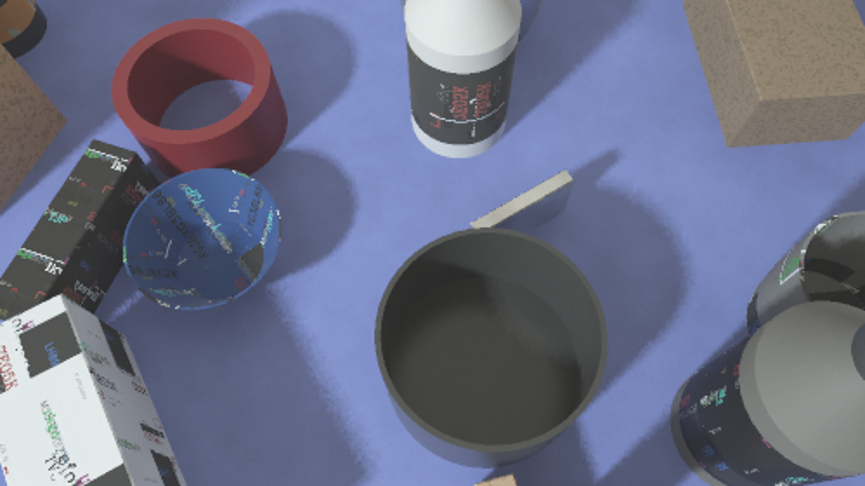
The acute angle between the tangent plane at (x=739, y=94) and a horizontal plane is 90 deg.
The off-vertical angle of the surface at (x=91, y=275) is 0 deg.
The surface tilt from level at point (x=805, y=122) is 90 deg.
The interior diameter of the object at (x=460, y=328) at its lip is 4.1 inches.
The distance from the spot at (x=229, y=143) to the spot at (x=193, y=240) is 2.5 inches.
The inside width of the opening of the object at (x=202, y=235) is 3.3 inches.
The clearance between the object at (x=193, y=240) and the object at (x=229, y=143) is 0.5 inches.
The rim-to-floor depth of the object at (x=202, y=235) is 1.3 inches.
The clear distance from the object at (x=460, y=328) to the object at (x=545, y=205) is 0.3 inches.
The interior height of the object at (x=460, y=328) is 2.3 inches.
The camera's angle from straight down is 26 deg.
